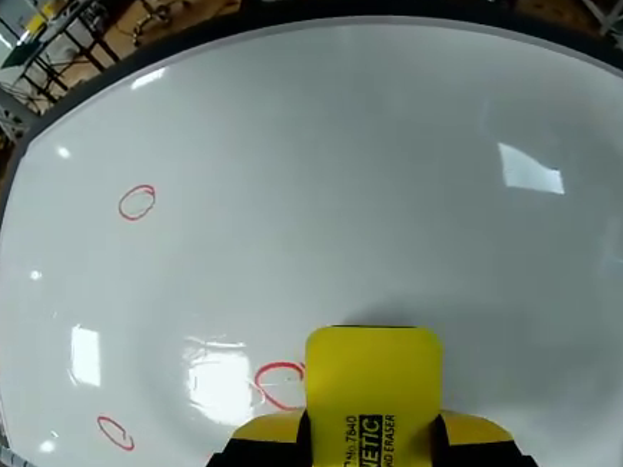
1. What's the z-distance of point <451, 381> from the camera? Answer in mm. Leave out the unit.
115
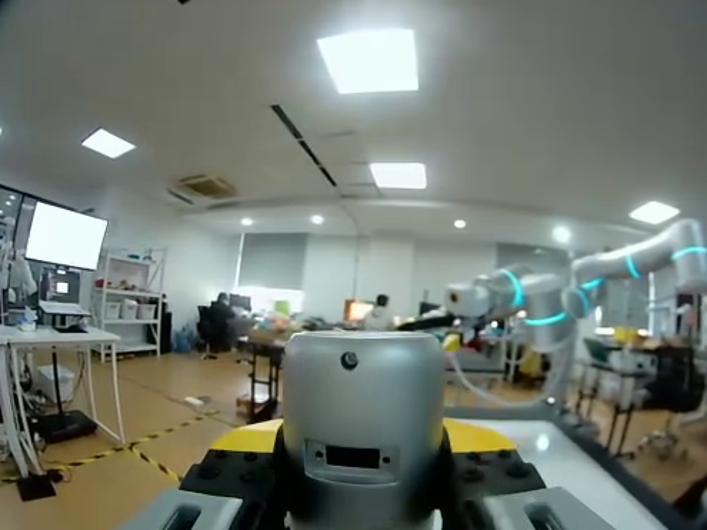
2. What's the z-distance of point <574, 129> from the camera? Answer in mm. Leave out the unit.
1909
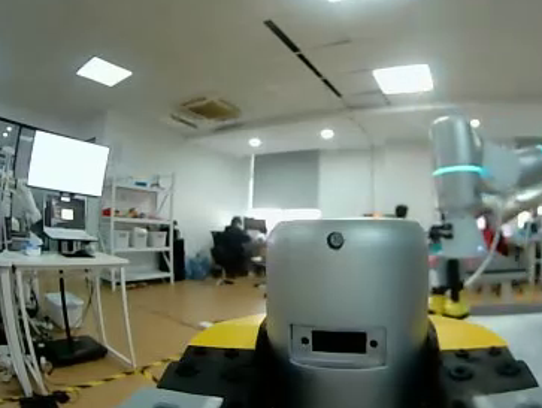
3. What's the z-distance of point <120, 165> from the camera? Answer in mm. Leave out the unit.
4601
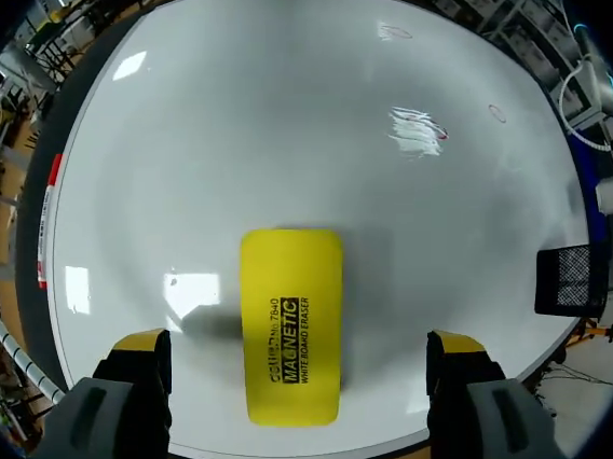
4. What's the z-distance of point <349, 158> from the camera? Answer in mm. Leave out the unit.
144
